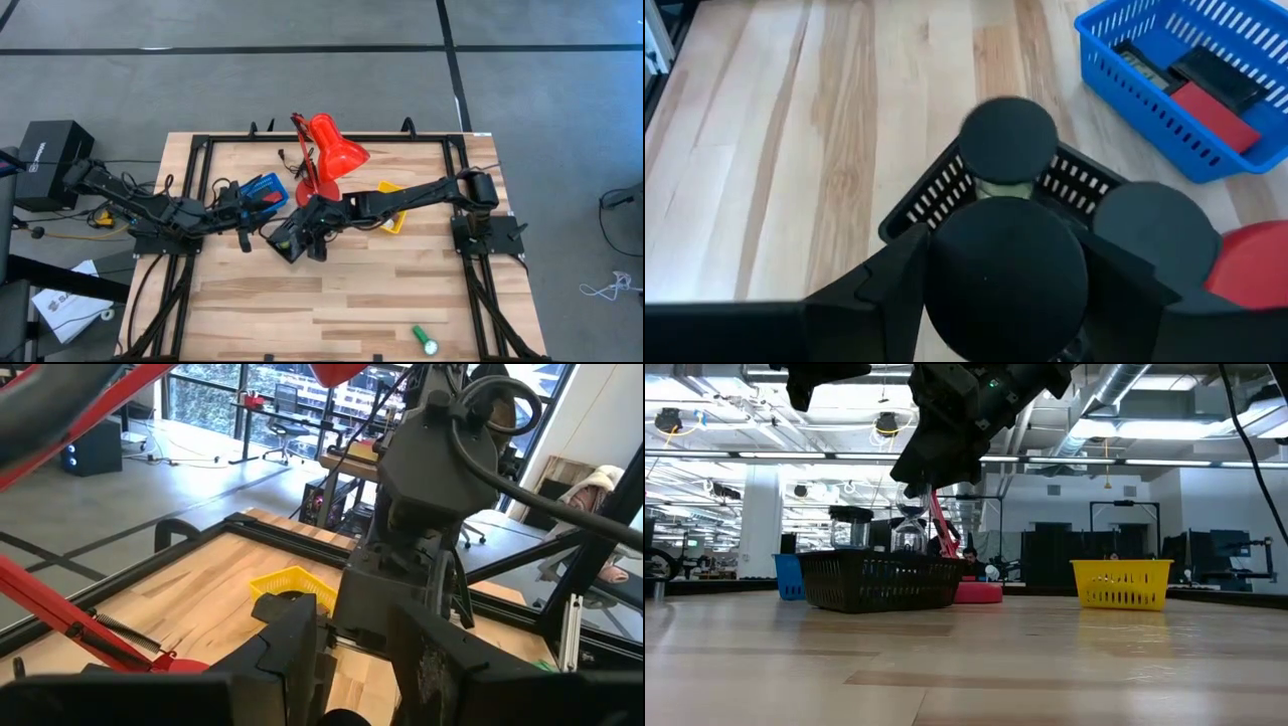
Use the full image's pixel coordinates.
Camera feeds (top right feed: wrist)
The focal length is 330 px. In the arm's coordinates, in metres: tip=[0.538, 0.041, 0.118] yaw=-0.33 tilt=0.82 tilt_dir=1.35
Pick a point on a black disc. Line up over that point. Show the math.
Black disc: pixel (1008, 272)
Spot straight below the gripper: (998, 238)
Offset right in the image ≈ 0.002 m
Offset up in the image ≈ -0.015 m
Image right, in the arm's axes = (cos(yaw), sin(yaw)) = (cos(-0.33), sin(-0.33)) = (0.946, -0.324)
Image up, in the arm's axes = (-sin(yaw), cos(yaw)) = (0.324, 0.946)
Move = offset right * image right + offset up * image up = 0.002 * (0.946, -0.324) + (-0.015) * (0.324, 0.946) = (-0.003, -0.015) m
New position = tip + move = (0.538, 0.041) + (-0.003, -0.015) = (0.535, 0.026) m
Distance to move = sqrt((-0.003)^2 + (-0.015)^2) = 0.015 m
Lined up already (within 0.02 m)? 0.015 < 0.02, so yes
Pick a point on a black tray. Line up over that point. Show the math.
Black tray: pixel (936, 191)
Spot straight below the gripper: (998, 238)
Offset right in the image ≈ -0.040 m
Offset up in the image ≈ 0.056 m
Image right, in the arm's axes = (cos(yaw), sin(yaw)) = (cos(-0.33), sin(-0.33)) = (0.946, -0.324)
Image up, in the arm's axes = (-sin(yaw), cos(yaw)) = (0.324, 0.946)
Move = offset right * image right + offset up * image up = -0.040 * (0.946, -0.324) + 0.056 * (0.324, 0.946) = (-0.020, 0.066) m
New position = tip + move = (0.538, 0.041) + (-0.020, 0.066) = (0.518, 0.107) m
Distance to move = sqrt((-0.020)^2 + 0.066^2) = 0.069 m
Lined up already (within 0.02 m)? 0.069 >= 0.02, so no
